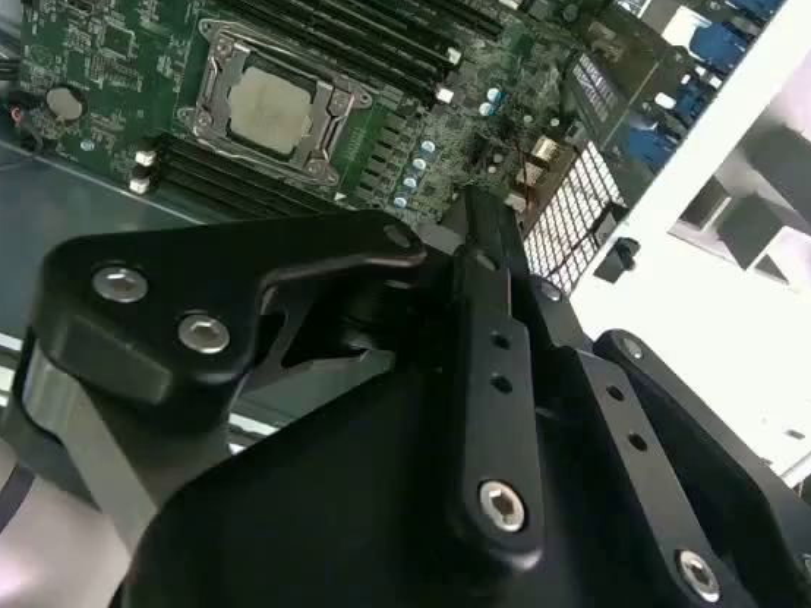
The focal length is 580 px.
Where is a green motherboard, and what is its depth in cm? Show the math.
Position in the image: (330, 54)
Edges: (22, 64), (568, 64)
Apparent size = 568 - 22 = 546 px
Physical size ≈ 31.5 cm
Distance = focal length * physical size / apparent size = 580 * 31.5 / 546 = 33.5 cm
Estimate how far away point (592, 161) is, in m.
0.290
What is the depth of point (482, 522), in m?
0.062
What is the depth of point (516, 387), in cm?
8.7
